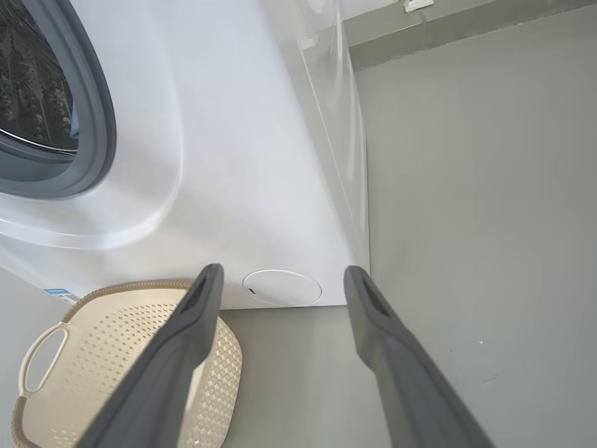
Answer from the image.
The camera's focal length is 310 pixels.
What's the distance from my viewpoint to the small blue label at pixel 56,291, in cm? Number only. 50.3
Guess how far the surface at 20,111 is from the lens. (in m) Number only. 0.420
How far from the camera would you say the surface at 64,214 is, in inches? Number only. 13.8
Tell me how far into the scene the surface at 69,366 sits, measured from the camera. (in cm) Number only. 42.6
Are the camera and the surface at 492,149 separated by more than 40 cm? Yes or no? Yes.
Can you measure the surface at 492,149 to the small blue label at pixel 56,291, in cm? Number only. 79.3
